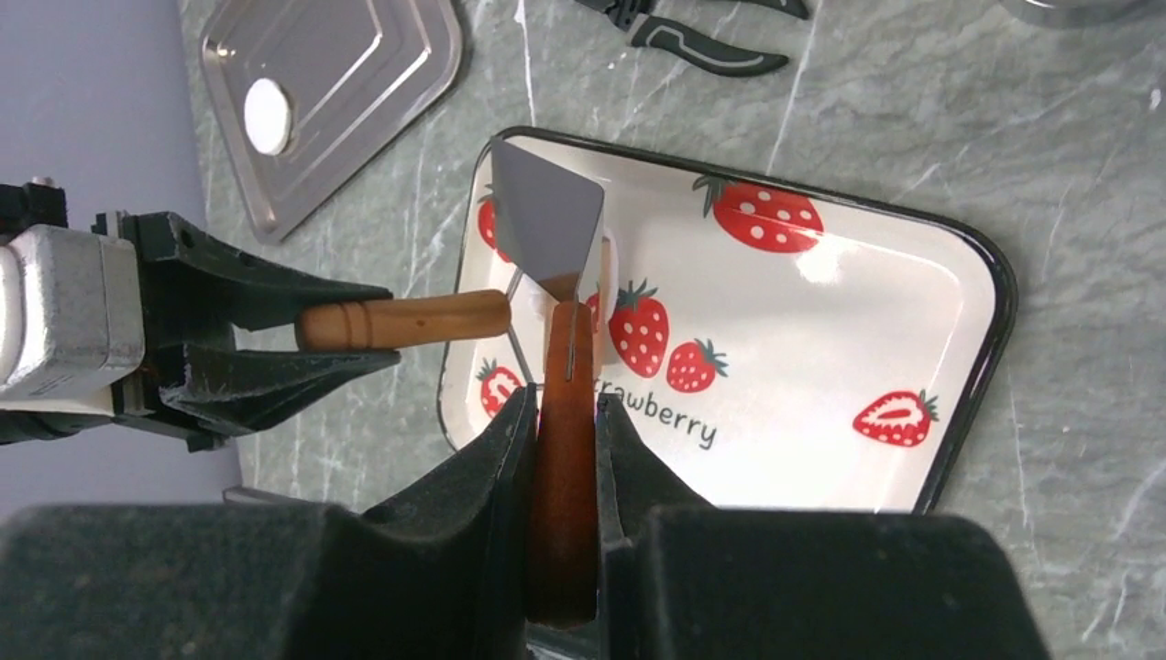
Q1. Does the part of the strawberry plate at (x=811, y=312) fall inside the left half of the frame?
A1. no

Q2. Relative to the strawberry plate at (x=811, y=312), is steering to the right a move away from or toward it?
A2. toward

